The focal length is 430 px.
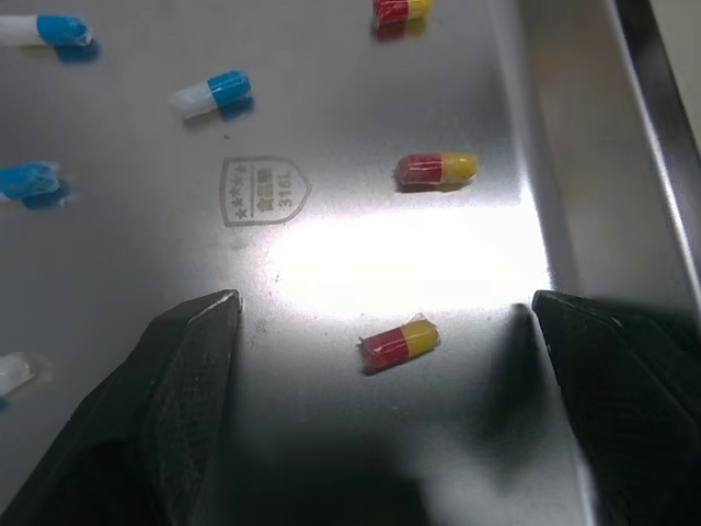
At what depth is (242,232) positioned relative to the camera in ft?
0.37

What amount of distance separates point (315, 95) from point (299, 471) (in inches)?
3.84

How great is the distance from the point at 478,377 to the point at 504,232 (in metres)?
0.04

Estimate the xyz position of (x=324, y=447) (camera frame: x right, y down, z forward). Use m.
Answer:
(-0.007, 0.040, 0.097)

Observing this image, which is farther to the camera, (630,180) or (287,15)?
(287,15)

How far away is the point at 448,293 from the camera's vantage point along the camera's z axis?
0.11 metres

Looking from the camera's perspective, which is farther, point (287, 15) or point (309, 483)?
point (287, 15)

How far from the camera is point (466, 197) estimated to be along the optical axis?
0.11 m

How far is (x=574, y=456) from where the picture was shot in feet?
0.31

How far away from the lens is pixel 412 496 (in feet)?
0.31

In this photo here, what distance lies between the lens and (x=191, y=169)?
0.378 feet

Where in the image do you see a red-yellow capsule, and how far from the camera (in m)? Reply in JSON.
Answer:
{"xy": [400, 342], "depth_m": 0.098}

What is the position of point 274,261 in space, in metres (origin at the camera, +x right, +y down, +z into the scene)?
(-0.021, -0.001, 0.109)

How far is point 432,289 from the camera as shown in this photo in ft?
0.35

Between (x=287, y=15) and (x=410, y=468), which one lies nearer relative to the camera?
(x=410, y=468)

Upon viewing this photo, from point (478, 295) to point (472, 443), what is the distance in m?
0.03

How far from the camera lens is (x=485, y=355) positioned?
4.05 inches

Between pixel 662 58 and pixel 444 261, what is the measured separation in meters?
0.06
